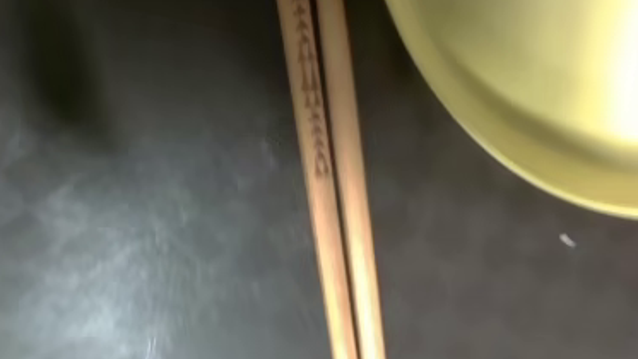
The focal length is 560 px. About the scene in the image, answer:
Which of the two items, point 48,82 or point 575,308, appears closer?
point 48,82

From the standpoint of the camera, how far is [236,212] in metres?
0.15

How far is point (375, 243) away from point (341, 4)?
6.5 cm

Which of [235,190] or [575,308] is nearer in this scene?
[235,190]

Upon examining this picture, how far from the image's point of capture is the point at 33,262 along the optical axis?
138 mm

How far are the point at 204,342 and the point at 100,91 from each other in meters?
0.08

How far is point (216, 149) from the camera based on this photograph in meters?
0.14

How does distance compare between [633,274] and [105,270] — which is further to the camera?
[633,274]

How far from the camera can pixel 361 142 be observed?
151 millimetres

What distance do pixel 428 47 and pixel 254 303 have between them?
83 millimetres

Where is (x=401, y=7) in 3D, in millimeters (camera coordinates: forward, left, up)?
(141, -19, 41)

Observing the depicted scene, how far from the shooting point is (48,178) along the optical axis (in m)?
0.13

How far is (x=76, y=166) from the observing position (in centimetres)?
13.4

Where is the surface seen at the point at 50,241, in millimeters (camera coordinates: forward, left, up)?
(138, 71, -16)

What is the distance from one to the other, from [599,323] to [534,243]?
40mm

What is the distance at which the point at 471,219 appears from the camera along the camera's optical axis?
166 millimetres

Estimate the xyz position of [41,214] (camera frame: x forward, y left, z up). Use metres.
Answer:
(0.135, 0.072, -0.009)

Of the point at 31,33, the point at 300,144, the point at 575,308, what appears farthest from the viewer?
the point at 575,308

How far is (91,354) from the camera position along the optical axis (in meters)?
0.15

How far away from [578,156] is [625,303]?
5.8cm

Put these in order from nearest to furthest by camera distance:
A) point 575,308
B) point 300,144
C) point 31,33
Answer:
point 31,33 → point 300,144 → point 575,308

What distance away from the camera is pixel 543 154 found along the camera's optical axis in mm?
158
